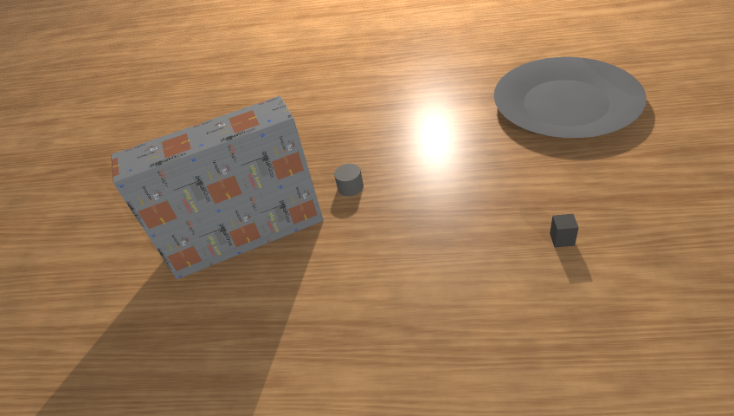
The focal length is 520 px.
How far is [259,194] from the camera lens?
1.966 ft

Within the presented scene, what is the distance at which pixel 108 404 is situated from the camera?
526 mm

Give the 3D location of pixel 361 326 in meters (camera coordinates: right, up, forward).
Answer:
(-0.006, -0.125, 0.548)

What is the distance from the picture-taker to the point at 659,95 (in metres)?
0.75

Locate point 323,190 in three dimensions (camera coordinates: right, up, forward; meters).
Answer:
(-0.060, 0.024, 0.709)

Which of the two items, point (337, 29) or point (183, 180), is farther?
point (337, 29)

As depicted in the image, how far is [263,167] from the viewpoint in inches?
22.76

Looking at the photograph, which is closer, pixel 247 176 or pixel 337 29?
pixel 247 176

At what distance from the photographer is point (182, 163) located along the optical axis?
1.755 feet

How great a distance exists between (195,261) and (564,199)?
45.6cm

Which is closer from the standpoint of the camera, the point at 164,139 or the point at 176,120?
the point at 164,139

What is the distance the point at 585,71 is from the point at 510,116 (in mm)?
168

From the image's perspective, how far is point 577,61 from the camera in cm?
81.3

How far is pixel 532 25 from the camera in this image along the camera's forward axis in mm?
944

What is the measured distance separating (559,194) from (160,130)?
2.107 ft

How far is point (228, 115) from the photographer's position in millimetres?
575

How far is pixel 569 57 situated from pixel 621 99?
12.2cm
